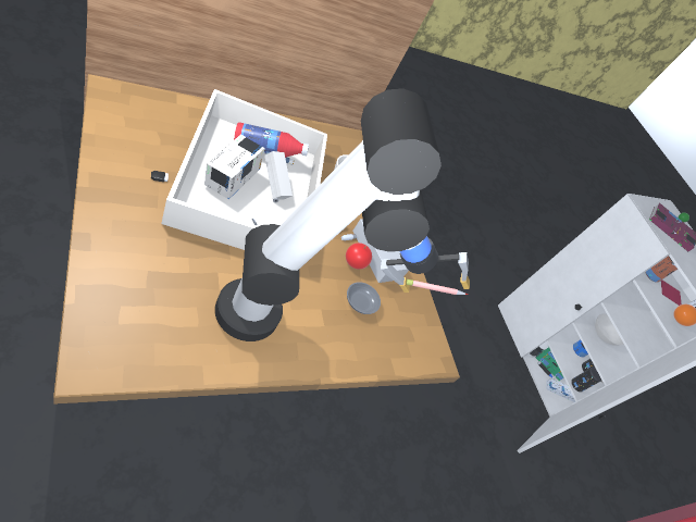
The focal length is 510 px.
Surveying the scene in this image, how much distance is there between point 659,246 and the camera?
1887mm

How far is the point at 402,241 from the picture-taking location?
780 mm

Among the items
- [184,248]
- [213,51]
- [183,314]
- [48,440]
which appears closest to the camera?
[183,314]

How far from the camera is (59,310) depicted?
1725mm

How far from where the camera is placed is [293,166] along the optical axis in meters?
1.327

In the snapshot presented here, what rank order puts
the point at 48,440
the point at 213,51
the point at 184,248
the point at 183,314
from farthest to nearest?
the point at 48,440 > the point at 213,51 > the point at 184,248 > the point at 183,314

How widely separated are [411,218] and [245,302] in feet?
1.205

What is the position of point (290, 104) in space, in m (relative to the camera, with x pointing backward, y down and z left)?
(-1.536, -0.467, 0.171)

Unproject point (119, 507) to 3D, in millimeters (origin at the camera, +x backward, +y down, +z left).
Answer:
(-1466, 697, 648)

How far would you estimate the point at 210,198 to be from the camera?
3.780 feet

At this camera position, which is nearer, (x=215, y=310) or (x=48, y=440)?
(x=215, y=310)

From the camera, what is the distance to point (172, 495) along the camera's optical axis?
1536 mm

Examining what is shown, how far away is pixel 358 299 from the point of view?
45.27 inches

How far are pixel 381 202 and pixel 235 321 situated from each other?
0.391 m

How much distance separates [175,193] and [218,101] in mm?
354

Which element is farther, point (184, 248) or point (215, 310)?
point (184, 248)

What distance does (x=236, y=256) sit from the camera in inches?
42.95

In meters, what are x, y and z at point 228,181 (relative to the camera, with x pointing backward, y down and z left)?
(-1.112, -0.173, 0.257)

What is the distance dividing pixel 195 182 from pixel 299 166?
0.287 meters

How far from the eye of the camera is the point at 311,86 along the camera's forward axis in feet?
4.911

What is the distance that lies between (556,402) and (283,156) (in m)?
1.851

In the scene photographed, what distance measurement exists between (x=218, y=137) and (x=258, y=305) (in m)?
0.544
